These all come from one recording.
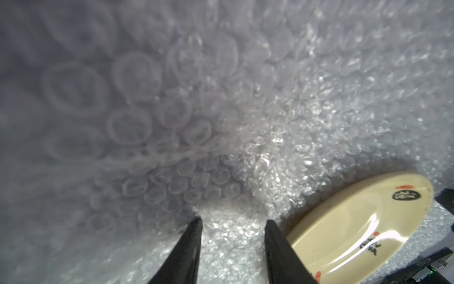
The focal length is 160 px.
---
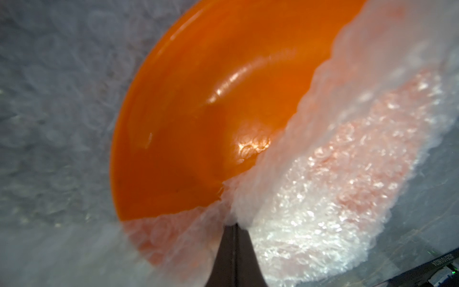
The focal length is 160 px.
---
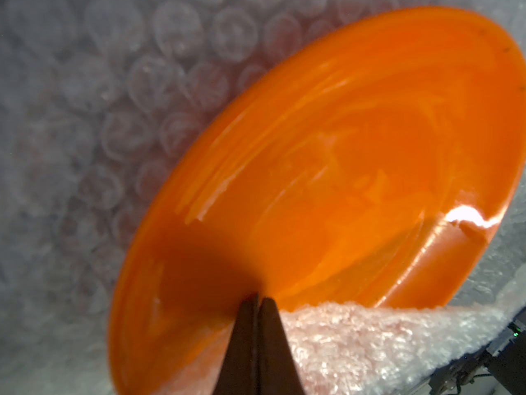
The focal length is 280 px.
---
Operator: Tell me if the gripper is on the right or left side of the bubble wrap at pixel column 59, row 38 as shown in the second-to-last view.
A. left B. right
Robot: B.
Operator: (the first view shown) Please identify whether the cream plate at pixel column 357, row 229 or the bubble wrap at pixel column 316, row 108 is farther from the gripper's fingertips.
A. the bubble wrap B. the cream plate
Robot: B.
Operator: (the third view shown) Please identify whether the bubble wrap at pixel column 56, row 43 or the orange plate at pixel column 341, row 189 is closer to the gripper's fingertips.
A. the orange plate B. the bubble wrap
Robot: A.
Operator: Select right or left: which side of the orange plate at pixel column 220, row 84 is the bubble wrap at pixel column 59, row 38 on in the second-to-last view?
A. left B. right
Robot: A.
